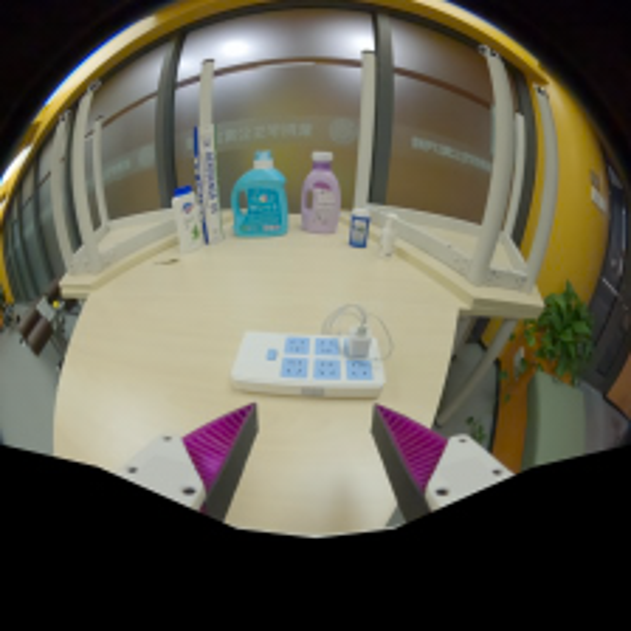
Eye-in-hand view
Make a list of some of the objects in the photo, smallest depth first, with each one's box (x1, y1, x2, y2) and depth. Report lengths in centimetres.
1. white charger plug: [346, 324, 372, 358]; 31.5 cm
2. white power strip: [231, 332, 386, 397]; 32.4 cm
3. small white bottle: [172, 186, 203, 254]; 58.5 cm
4. small white bottle: [380, 214, 397, 256]; 61.3 cm
5. blue detergent bottle: [231, 149, 287, 237]; 65.3 cm
6. small blue bottle: [349, 208, 369, 248]; 65.9 cm
7. purple detergent bottle: [301, 152, 341, 234]; 69.2 cm

